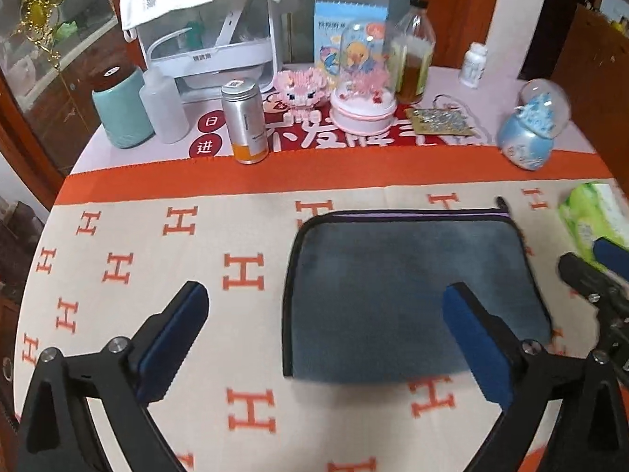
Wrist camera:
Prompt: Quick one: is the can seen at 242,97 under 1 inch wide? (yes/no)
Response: no

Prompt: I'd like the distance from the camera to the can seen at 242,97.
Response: about 12.6 inches

